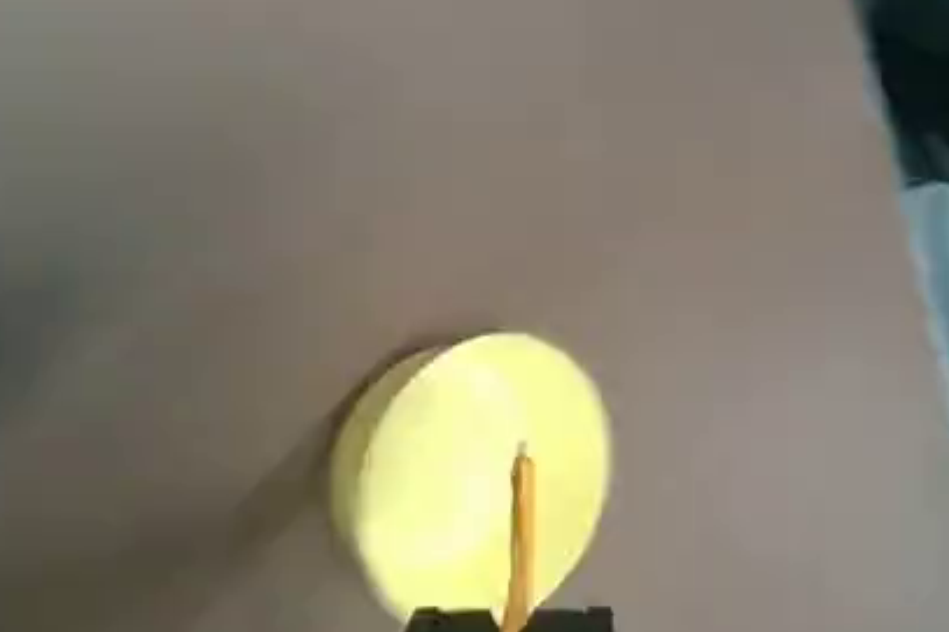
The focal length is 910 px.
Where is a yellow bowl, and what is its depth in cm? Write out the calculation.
Location: (427, 444)
Opposite edges: (331, 481), (606, 467)
Apparent size = sqrt((606 - 331)^2 + (481 - 467)^2) = 275 px
Actual size: about 11.6 cm
Distance from the camera = focal length * actual size / apparent size = 910 * 11.6 / 275 = 38.4 cm
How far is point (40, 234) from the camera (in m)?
0.276
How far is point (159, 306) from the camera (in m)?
0.302
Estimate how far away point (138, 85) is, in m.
0.290
